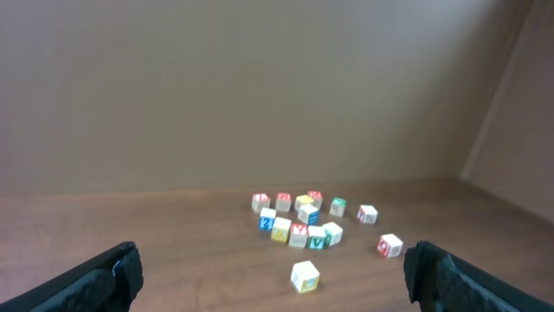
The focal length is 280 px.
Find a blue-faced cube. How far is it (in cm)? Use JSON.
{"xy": [268, 213], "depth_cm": 55.2}
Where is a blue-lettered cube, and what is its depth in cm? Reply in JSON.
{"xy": [308, 212], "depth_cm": 58.0}
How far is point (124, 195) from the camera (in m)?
0.588
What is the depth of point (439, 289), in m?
0.080
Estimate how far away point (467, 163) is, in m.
0.995
